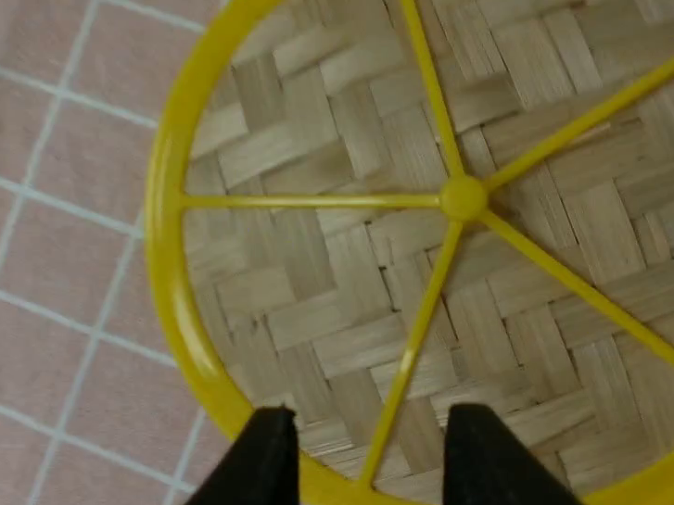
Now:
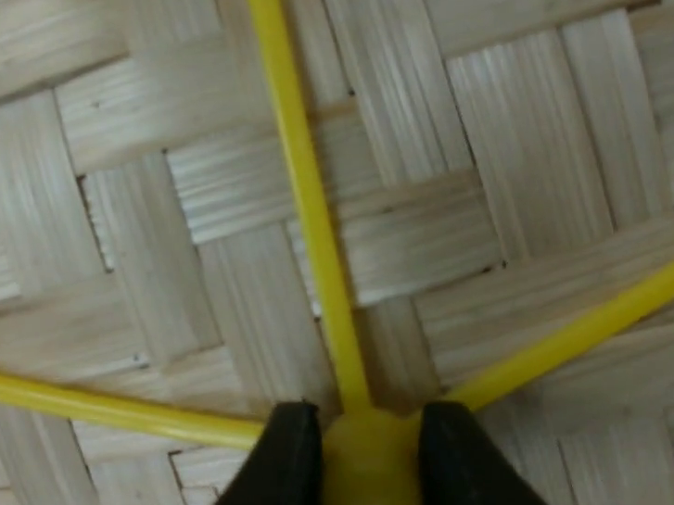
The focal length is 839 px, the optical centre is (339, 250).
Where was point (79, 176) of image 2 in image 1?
[328, 98]
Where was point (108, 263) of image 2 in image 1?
[340, 133]
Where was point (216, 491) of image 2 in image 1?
[389, 239]
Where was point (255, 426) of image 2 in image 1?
[408, 196]
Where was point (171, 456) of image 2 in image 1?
[366, 225]
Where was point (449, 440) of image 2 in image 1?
on the gripper
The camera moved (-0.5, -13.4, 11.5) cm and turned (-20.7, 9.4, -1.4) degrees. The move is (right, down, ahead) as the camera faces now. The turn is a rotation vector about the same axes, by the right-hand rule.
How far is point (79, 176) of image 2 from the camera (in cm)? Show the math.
In image 1: (328, 98)
Lens distortion: small
Without the rotation = (328, 98) rotated by (20.7, -9.4, 1.4) degrees = (184, -262)
Disparity in y = -262 - 176 = -438 px
Pixels from centre = -262 - 250 = -512 px
Depth = (focal length · move down - pixels from centre · move ahead) / disparity = (839 · (-13.4) - (-512) · 11.5) / (-438) = (-11242.6 - (-5888)) / (-438) = -5354.6 / (-438) = 12.2 cm
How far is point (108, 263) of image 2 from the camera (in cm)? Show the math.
In image 1: (340, 133)
Lens distortion: small
Without the rotation = (340, 133) rotated by (20.7, -9.4, 1.4) degrees = (198, -215)
Disparity in y = -215 - 263 = -478 px
Pixels from centre = -215 - 250 = -465 px
Depth = (focal length · move down - pixels from centre · move ahead) / disparity = (839 · (-13.4) - (-465) · 11.5) / (-478) = (-11242.6 - (-5347.5)) / (-478) = -5895.1 / (-478) = 12.3 cm
